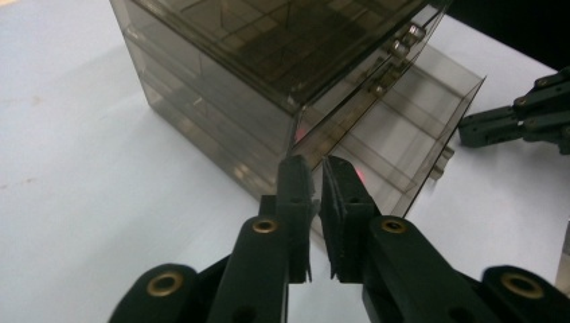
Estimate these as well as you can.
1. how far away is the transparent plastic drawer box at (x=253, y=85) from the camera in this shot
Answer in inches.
approximately 4.8 inches
